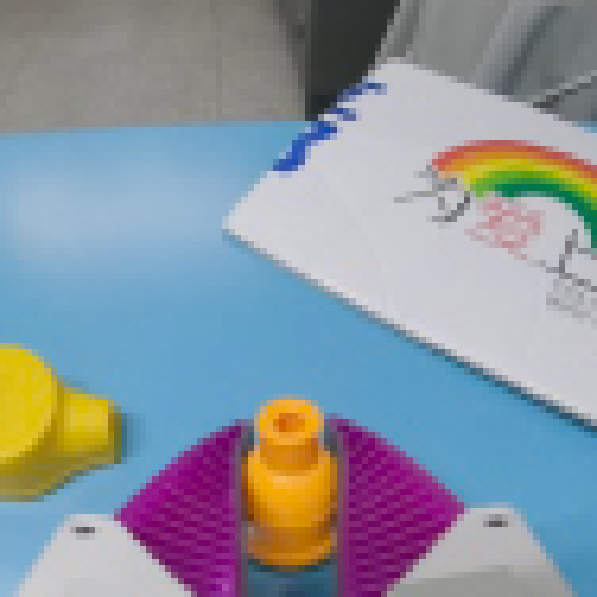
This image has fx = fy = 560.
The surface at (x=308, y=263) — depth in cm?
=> 27.5 cm
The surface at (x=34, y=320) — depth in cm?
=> 24.6 cm
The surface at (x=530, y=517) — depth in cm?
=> 20.3 cm
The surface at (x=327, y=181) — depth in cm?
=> 31.4 cm
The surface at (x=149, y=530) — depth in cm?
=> 10.0 cm
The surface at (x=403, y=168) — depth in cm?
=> 32.5 cm
